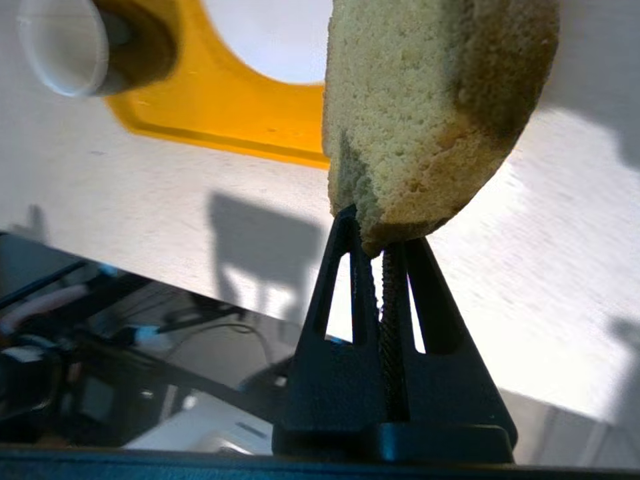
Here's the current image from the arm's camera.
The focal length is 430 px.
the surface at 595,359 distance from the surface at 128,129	49.9 cm
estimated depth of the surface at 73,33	39.7 cm
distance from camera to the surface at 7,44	50.7 cm
